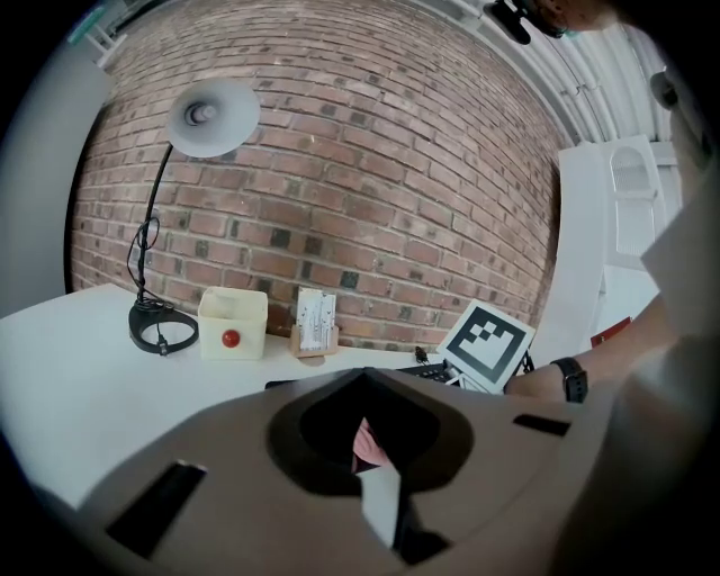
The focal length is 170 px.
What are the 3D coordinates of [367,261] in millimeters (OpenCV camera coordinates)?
(15, -61, 409)

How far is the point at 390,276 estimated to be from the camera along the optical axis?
0.43 m

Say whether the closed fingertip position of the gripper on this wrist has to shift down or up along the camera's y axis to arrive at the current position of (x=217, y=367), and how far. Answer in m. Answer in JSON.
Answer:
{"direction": "down", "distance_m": 0.082}

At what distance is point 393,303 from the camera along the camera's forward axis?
44.9cm

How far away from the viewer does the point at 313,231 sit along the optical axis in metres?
0.37

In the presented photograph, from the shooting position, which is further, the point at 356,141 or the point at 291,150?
the point at 356,141

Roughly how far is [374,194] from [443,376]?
0.46 meters

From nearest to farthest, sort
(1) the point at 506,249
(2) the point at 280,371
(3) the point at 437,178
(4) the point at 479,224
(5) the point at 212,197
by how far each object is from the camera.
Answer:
(2) the point at 280,371 < (5) the point at 212,197 < (3) the point at 437,178 < (4) the point at 479,224 < (1) the point at 506,249

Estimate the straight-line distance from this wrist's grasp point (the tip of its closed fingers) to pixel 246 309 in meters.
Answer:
0.29

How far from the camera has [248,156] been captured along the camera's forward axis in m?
0.29

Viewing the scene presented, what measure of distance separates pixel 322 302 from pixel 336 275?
7.4 centimetres

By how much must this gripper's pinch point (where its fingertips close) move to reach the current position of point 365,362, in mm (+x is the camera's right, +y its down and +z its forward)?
(1, 125, 265)

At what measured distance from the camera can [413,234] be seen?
42.3cm

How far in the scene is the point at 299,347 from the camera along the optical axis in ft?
1.08

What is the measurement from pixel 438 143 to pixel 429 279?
0.41 meters

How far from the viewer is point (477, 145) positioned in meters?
0.41

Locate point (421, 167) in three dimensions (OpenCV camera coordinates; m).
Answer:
(0.162, -0.322, 0.388)

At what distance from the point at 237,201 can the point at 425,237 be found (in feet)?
1.55

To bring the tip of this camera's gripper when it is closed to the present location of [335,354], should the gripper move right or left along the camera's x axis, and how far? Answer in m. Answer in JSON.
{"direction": "left", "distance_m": 0.066}

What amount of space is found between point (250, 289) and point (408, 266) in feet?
1.31

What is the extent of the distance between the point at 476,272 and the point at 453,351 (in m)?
0.49

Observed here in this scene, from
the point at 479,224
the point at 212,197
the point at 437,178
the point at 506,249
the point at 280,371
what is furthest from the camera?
the point at 506,249

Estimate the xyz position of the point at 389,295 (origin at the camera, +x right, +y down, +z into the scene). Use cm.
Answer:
(7.6, 2.3, 44.2)

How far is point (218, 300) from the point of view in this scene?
0.840ft

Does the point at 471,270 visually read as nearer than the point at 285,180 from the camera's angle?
No

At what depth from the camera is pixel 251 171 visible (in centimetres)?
30.2

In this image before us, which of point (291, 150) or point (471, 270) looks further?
point (471, 270)
